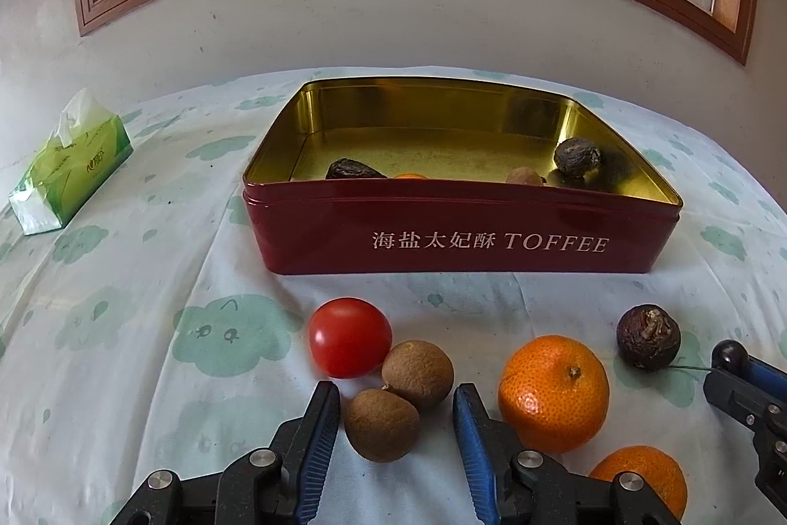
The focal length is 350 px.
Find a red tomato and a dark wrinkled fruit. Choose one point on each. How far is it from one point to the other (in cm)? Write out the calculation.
Red tomato: at (350, 337), depth ≈ 11.7 cm
Dark wrinkled fruit: at (648, 332), depth ≈ 12.8 cm
Difference across the image ≈ 12.9 cm
Depth difference = 12.8 - 11.7 = 1.1 cm
Straight-line distance = √(difference across the image² + depth difference²) = √(12.9² + 1.1²) = 12.9 cm
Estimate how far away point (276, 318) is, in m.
0.15
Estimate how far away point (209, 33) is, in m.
0.46
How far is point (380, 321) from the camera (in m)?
0.12
